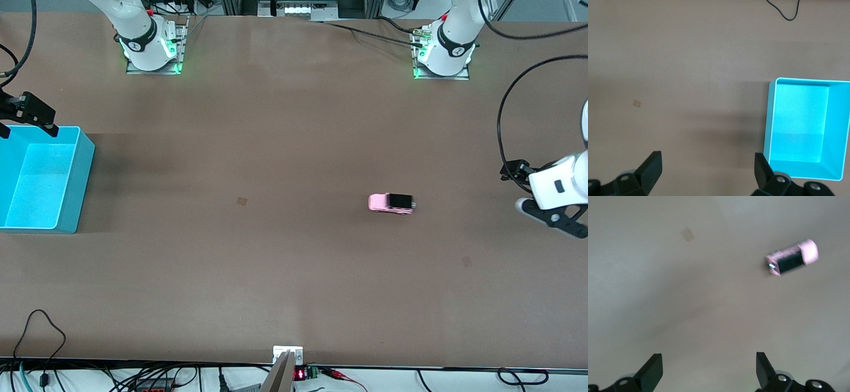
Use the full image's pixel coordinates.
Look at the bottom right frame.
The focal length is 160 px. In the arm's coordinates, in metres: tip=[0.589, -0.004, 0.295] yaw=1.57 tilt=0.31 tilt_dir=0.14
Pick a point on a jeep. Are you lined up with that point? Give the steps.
Jeep: pixel (791, 257)
Spot straight below the gripper: (711, 277)
Gap right in the image ≈ 0.205 m
Gap up in the image ≈ 0.054 m
Image right, in the arm's axes = (cos(yaw), sin(yaw)) = (cos(1.57), sin(1.57)) = (0.001, 1.000)
Image up, in the arm's axes = (-sin(yaw), cos(yaw)) = (-1.000, 0.001)
Move = gap right · image right + gap up · image up = 0.205 · (0.001, 1.000) + 0.054 · (-1.000, 0.001) = (-0.054, 0.205) m
New position = tip + move = (0.589, -0.004) + (-0.054, 0.205) = (0.535, 0.201) m
Length of the move = √((-0.054)² + 0.205²) = 0.212 m
Lined up (within 0.02 m)? 0.212 ≥ 0.02, so no
